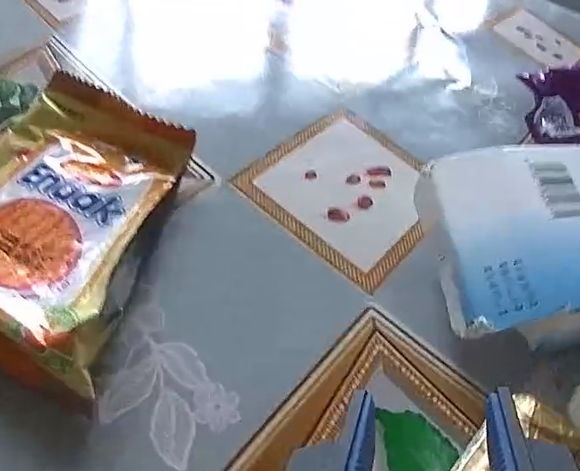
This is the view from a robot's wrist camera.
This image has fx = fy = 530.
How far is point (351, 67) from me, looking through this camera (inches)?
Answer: 9.7 in
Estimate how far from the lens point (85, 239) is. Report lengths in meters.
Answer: 0.156 m
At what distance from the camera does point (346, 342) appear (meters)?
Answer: 0.160 m
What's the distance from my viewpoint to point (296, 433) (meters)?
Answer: 0.141 m
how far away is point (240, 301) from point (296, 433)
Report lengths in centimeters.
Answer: 4.5 cm
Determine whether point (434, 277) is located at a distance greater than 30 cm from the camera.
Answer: nope
